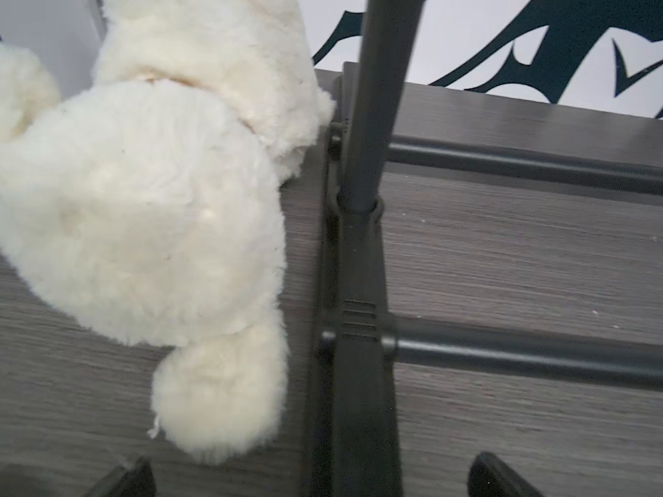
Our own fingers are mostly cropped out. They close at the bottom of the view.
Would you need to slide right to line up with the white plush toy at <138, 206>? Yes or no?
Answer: no
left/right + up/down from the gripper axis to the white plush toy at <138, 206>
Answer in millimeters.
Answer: Aligning the claw with the white plush toy at <138, 206> in gripper coordinates takes 55 mm left and 61 mm up.
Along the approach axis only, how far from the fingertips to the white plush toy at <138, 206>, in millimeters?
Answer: The forward distance from the fingertips along the tool axis to the white plush toy at <138, 206> is 46 mm.
